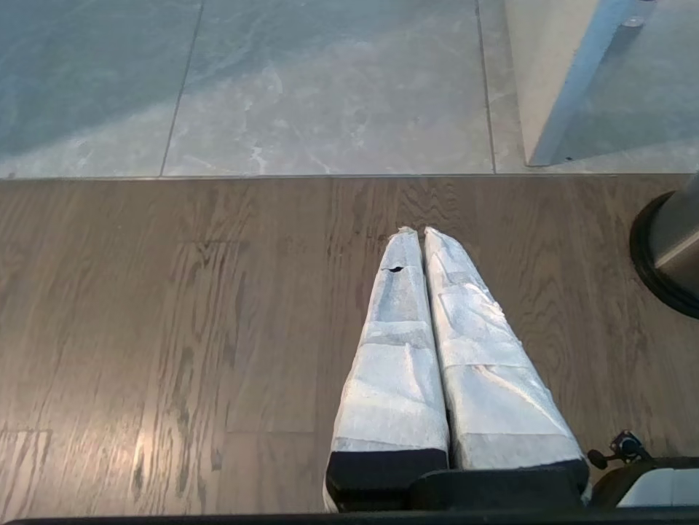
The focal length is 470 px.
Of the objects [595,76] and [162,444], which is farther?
[595,76]

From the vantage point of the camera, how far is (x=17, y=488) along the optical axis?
0.692 m

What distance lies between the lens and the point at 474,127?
886 millimetres

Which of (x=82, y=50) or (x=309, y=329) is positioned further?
(x=82, y=50)

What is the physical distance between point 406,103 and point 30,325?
760mm

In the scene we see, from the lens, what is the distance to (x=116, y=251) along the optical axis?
2.728 feet

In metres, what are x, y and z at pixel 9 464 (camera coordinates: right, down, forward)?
(-0.490, 0.292, 0.707)

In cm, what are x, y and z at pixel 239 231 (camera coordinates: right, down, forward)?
(-18.8, -5.3, 82.8)

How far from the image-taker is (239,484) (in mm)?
668

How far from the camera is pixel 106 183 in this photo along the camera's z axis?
2.925 feet

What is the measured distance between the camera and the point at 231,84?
975 mm

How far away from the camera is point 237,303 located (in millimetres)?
775

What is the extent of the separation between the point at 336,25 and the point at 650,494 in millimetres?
998

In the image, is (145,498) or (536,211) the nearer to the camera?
(145,498)

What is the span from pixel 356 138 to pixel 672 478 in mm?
706

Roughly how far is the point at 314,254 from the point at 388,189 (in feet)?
0.584

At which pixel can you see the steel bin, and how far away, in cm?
(698, 240), 62.2 cm

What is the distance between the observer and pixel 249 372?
72.7cm
